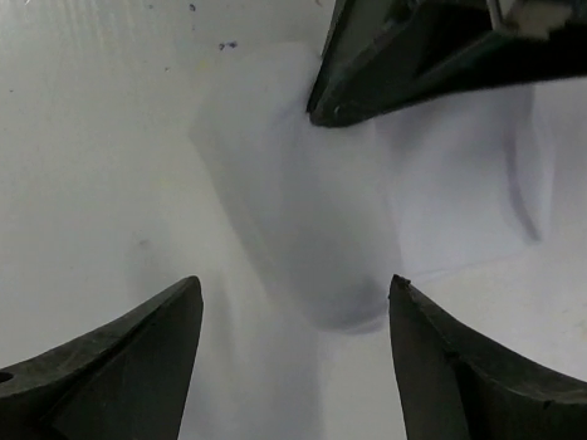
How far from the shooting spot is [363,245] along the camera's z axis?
19.9 cm

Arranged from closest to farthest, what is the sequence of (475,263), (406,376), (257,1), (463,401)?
1. (463,401)
2. (406,376)
3. (257,1)
4. (475,263)

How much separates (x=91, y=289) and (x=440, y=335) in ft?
0.418

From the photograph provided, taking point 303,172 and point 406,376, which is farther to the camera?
point 303,172

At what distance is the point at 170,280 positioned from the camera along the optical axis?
0.182 meters

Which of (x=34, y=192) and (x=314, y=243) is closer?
(x=34, y=192)

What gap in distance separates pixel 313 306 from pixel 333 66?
0.101 meters

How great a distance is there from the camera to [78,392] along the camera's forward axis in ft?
0.242

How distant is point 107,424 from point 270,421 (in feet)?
0.446

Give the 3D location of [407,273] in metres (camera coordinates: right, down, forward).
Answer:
(0.049, 0.023, 0.210)

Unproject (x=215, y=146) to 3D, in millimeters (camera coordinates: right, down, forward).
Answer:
(-27, -26, 176)

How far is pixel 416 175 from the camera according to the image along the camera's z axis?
20.1cm

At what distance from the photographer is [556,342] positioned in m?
0.245

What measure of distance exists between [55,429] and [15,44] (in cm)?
13.0

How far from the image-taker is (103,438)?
3.23 inches

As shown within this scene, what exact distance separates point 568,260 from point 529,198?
4.4 cm

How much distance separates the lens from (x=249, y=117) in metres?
0.175

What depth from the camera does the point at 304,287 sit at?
0.646ft

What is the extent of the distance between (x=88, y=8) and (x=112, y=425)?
0.421 ft

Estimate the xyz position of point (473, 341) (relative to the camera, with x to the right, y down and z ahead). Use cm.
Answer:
(3.5, 2.4, 9.5)

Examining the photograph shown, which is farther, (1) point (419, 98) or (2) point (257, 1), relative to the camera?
(2) point (257, 1)

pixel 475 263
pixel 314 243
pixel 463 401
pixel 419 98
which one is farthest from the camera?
pixel 475 263

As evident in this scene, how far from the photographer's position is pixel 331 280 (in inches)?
7.82
